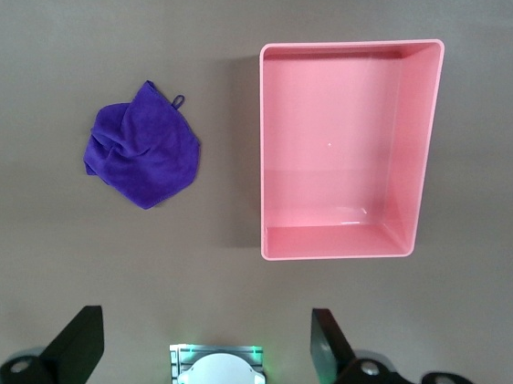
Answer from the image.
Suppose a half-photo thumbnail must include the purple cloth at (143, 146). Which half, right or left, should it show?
left
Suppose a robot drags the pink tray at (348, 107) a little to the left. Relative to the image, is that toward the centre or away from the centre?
toward the centre
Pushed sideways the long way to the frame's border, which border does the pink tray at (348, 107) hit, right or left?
left
